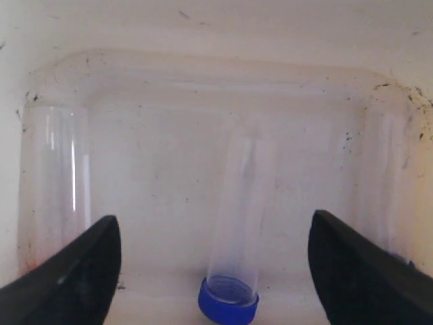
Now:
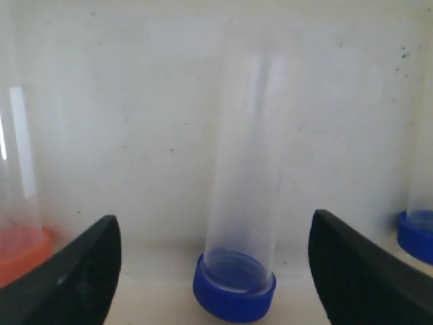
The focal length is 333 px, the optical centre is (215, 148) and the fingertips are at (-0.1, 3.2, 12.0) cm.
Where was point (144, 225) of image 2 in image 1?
[162, 255]
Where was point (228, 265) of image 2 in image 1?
[224, 285]
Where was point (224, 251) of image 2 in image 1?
[221, 276]
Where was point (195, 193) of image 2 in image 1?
[201, 231]
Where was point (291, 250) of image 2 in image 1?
[271, 279]
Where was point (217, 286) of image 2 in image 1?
[216, 298]
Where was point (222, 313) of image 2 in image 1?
[219, 318]
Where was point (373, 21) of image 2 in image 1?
[326, 115]
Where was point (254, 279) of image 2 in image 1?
[242, 295]
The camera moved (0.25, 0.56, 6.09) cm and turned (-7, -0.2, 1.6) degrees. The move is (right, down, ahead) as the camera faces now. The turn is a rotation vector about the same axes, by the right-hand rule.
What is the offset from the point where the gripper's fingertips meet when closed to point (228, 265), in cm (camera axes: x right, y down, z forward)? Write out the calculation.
Match in image 1: (224, 285)
Lens distortion: small
With the camera's turn undone = (224, 285) rotated by (7, 0.2, -1.6) degrees = (228, 239)
Shift in y = 239 - 265 = -26 px
Pixels from centre = 239 - 148 = 91 px
Depth = (focal length * move down - pixels from centre * move ahead) / shift = (333 * 0.56 - 91 * 6.09) / (-26) = (186.48 - 554.19) / (-26) = -367.71 / (-26) = 14.1 cm
Right of the camera = (x - centre x) * depth / focal length = (228 - 215) * 14.1 / 333 = 0.6 cm
Down from the camera = (y - centre y) * depth / focal length = (265 - 148) * 14.1 / 333 = 5.0 cm
From the fingertips = (right, down, depth) - fingertips = (0.6, 5.0, 14.1) - (-0.1, 3.2, 12.0) = (0.7, 1.8, 2.1) cm
If I closed now, would that point be between the fingertips? no
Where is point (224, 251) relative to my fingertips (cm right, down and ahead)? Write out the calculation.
Match in image 1: (221, 276)
Lens distortion: small
With the camera's turn undone = (221, 276) rotated by (7, 0.2, -1.6) degrees = (225, 231)
Shift in y = 231 - 251 = -20 px
Pixels from centre = 231 - 148 = 83 px
Depth = (focal length * move down - pixels from centre * move ahead) / shift = (333 * 0.56 - 83 * 6.09) / (-20) = (186.48 - 505.47) / (-20) = -318.99 / (-20) = 15.9 cm
Right of the camera = (x - centre x) * depth / focal length = (224 - 215) * 15.9 / 333 = 0.4 cm
Down from the camera = (y - centre y) * depth / focal length = (251 - 148) * 15.9 / 333 = 4.9 cm
From the fingertips = (right, down, depth) - fingertips = (0.4, 4.9, 15.9) - (-0.1, 3.2, 12.0) = (0.5, 1.7, 3.9) cm
If I closed now, would that point be between the fingertips? no
